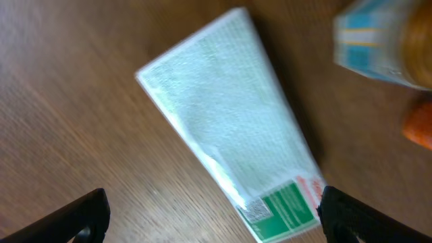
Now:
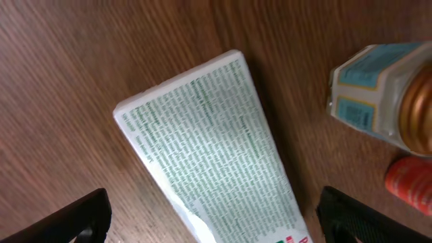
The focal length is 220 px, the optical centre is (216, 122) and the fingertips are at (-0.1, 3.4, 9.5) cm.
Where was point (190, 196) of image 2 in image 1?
[206, 142]
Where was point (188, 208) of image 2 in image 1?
[206, 153]
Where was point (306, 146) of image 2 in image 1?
[316, 99]
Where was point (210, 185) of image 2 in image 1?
[223, 132]
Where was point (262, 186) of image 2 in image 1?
[271, 131]
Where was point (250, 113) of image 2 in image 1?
[255, 64]
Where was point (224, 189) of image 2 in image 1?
[236, 135]
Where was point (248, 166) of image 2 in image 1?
[258, 113]
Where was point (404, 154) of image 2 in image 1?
[421, 98]
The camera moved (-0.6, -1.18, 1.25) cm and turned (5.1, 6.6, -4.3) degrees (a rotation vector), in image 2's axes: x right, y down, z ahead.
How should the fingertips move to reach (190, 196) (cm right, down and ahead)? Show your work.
In image 1: (206, 142)
Lens distortion: small
With the camera's turn undone = (206, 142) rotated by (-5.1, -6.6, 4.3) degrees = (178, 161)
Parallax in y = 161 − 196 = -35 px
Pixels from centre = 161 − 122 = 39 px
Depth = (focal length × move down − pixels from centre × move ahead) ÷ parallax = (220 × (-1.18) − 39 × 1.25) ÷ (-35) = (-259.6 − 48.75) ÷ (-35) = -308.35 ÷ (-35) = 8.8 cm
Right of the camera = (x − centre x) × depth ÷ focal length = (190 − 216) × 8.8 ÷ 220 = -1.0 cm
Down from the camera = (y − centre y) × depth ÷ focal length = (196 − 122) × 8.8 ÷ 220 = 3.0 cm
From the fingertips = (right, down, depth) − fingertips = (-1.0, 3.0, 8.8) − (-0.1, 3.4, 9.5) = (-0.9, -0.4, -0.7) cm
Would the fingertips close on that exact spot? yes
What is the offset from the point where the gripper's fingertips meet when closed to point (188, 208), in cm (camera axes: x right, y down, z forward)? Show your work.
In image 1: (206, 153)
Lens distortion: small
With the camera's turn undone = (206, 153) rotated by (-5.1, -6.6, 4.3) degrees = (177, 172)
Parallax in y = 172 − 208 = -36 px
Pixels from centre = 172 − 122 = 50 px
Depth = (focal length × move down − pixels from centre × move ahead) ÷ parallax = (220 × (-1.18) − 50 × 1.25) ÷ (-36) = (-259.6 − 62.5) ÷ (-36) = -322.1 ÷ (-36) = 8.9 cm
Right of the camera = (x − centre x) × depth ÷ focal length = (188 − 216) × 8.9 ÷ 220 = -1.1 cm
Down from the camera = (y − centre y) × depth ÷ focal length = (208 − 122) × 8.9 ÷ 220 = 3.5 cm
From the fingertips = (right, down, depth) − fingertips = (-1.1, 3.5, 8.9) − (-0.1, 3.4, 9.5) = (-1.0, 0.1, -0.6) cm
Would the fingertips close on that exact spot? yes
